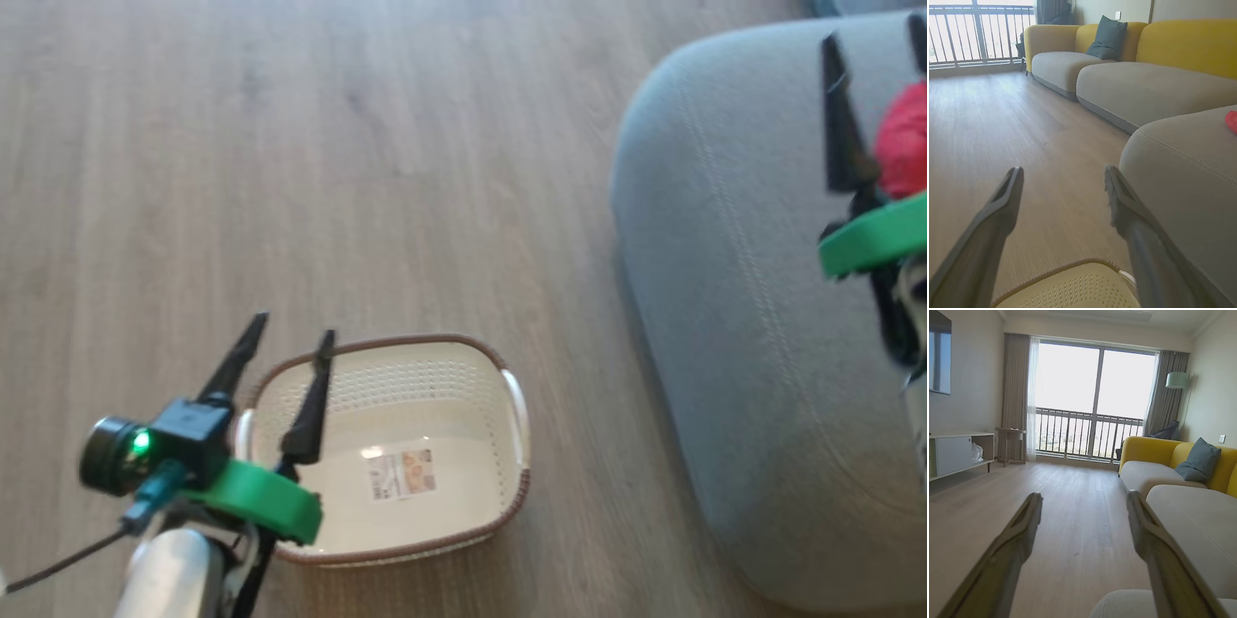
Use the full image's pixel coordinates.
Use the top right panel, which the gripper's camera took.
From where the picture was taken, the seat at <1225, 197> is about 16 inches away.
From the look of it, the surface at <1119, 35> is 70 inches from the camera.
In the real scene, the seat at <1225, 197> and the surface at <1070, 54> are separated by 81 inches, point to point.
The distance from the camera to the surface at <1070, 54> minus the distance to the surface at <989, 132> comes out to 30 inches.
The distance of the surface at <1091, 148> from the surface at <1119, 35> is about 46 inches.
Of the surface at <1187, 292> and the surface at <959, 216>, the one in front from the camera's view is the surface at <1187, 292>.
